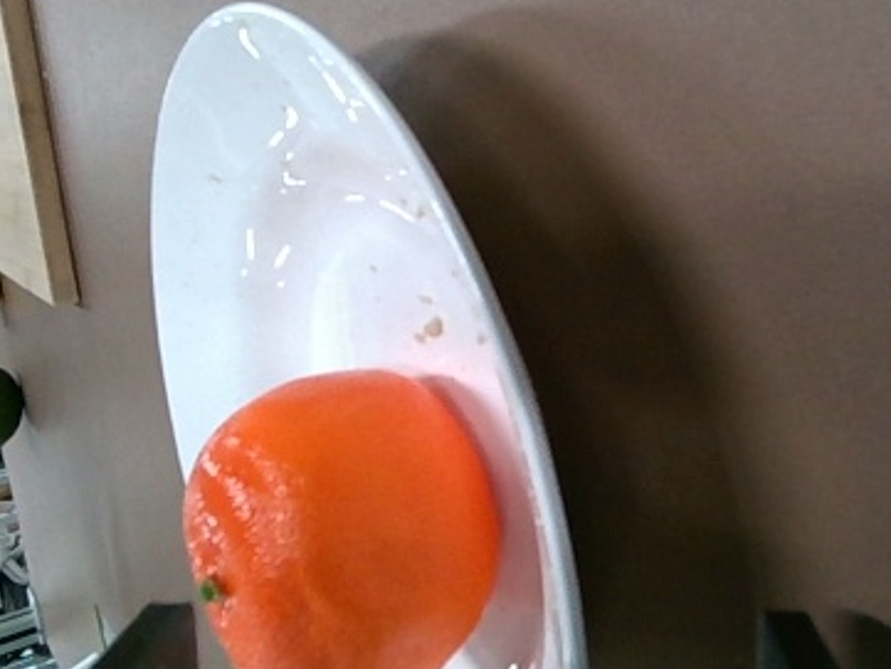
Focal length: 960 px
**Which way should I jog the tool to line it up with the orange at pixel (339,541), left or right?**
left

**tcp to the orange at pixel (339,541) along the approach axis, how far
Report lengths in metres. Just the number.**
0.022

